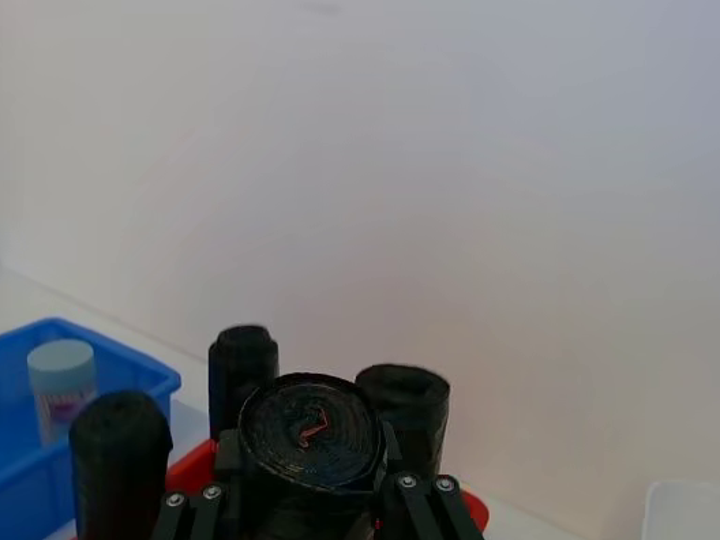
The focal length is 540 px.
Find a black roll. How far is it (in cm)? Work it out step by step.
Pixel: (409, 397)
Endpoints: (391, 364), (441, 453)
Apparent span = √((441 - 391)² + (453 - 364)²) = 102 px
True span ≈ 4.9 cm
Depth = focal length · true span / apparent span = 540 · 4.9 / 102 = 25.9 cm
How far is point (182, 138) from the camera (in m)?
0.507
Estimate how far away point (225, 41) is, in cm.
44.3
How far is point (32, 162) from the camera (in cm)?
66.8
